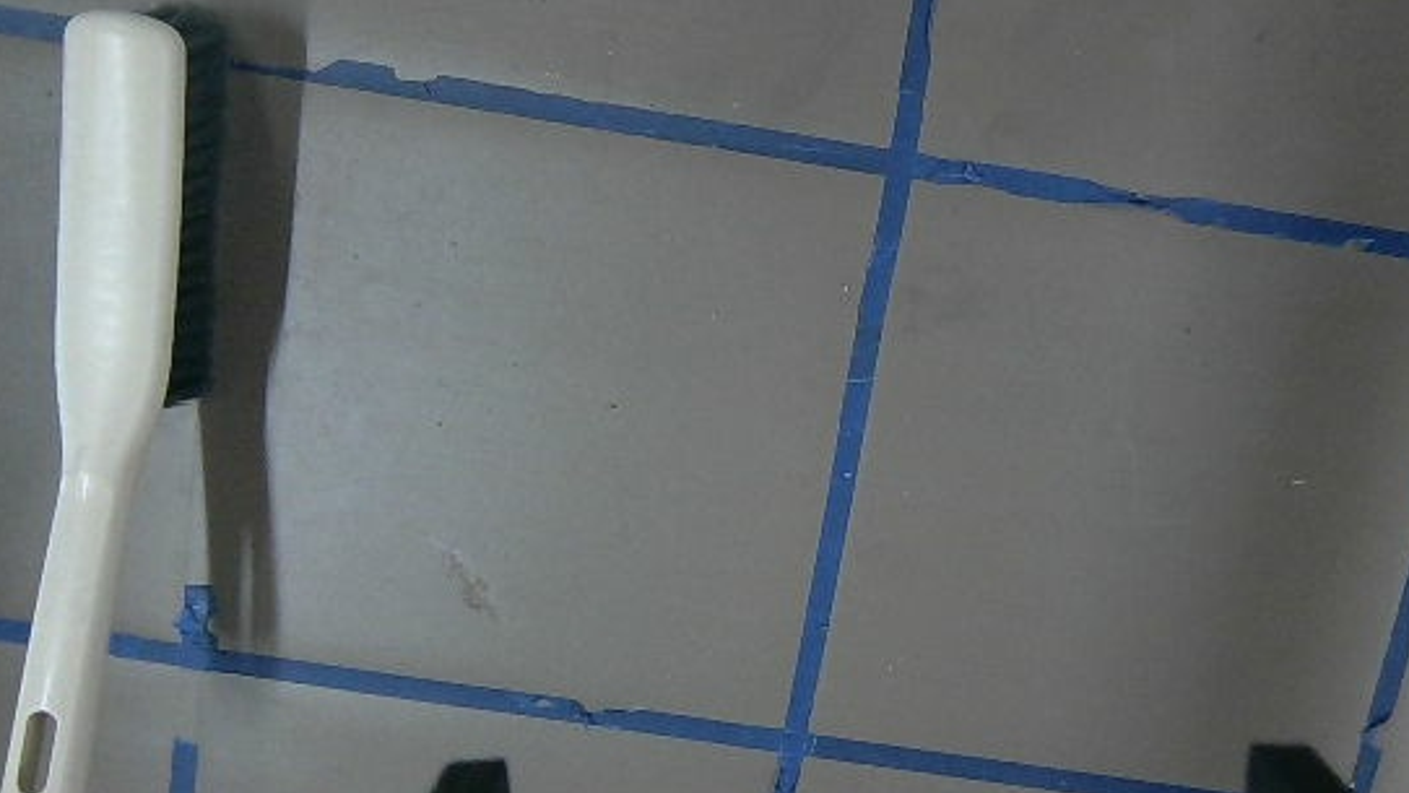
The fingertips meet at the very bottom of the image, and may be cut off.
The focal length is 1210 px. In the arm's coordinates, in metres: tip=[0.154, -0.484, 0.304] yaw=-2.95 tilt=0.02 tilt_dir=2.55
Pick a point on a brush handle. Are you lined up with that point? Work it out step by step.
Brush handle: pixel (126, 61)
Going straight down, the gripper lands at: (800, 393)
Error right in the image ~ -0.219 m
Error up in the image ~ 0.126 m
Image right, in the arm's axes = (cos(yaw), sin(yaw)) = (cos(-2.95), sin(-2.95)) = (-0.982, -0.190)
Image up, in the arm's axes = (-sin(yaw), cos(yaw)) = (0.190, -0.982)
Move = error right * image right + error up * image up = -0.219 * (-0.982, -0.190) + 0.126 * (0.190, -0.982) = (0.239, -0.082) m
New position = tip + move = (0.154, -0.484) + (0.239, -0.082) = (0.393, -0.566) m
Length of the move = sqrt(0.239**2 + (-0.082)**2) = 0.253 m
Lined up (within 0.02 m)? 0.253 >= 0.02, so no
